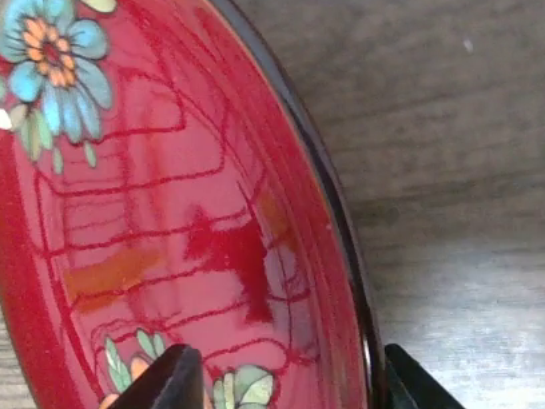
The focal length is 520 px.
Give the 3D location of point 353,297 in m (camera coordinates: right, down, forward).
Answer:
(0.014, 0.016, 0.092)

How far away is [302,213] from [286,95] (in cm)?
2.4

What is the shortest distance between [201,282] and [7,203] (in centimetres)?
8.2

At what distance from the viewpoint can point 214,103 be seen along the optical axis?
12.1 centimetres

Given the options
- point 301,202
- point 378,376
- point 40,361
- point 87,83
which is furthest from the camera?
point 40,361

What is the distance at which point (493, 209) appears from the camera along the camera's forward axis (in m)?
0.112

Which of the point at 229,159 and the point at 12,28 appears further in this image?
the point at 12,28

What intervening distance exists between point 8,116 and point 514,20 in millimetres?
148

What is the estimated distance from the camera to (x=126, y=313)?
15.6 cm

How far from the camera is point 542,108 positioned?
0.340 feet

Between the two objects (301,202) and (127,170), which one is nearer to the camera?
(301,202)

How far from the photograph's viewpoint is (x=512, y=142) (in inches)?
4.24

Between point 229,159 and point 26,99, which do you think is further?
point 26,99

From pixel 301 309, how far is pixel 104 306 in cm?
7.2

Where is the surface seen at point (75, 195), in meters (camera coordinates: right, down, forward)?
(-0.060, -0.003, 0.159)

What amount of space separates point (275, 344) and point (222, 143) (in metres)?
0.050

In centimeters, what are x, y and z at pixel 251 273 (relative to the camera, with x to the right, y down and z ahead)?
(-0.5, 1.7, 12.9)

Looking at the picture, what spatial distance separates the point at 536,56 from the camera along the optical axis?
0.102 metres

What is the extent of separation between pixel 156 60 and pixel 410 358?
8.9cm

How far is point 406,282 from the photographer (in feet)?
0.411

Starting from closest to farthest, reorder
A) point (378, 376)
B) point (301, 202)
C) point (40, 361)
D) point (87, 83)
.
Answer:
point (378, 376)
point (301, 202)
point (87, 83)
point (40, 361)

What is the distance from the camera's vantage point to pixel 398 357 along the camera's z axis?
8.6 cm

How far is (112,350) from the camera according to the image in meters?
0.161
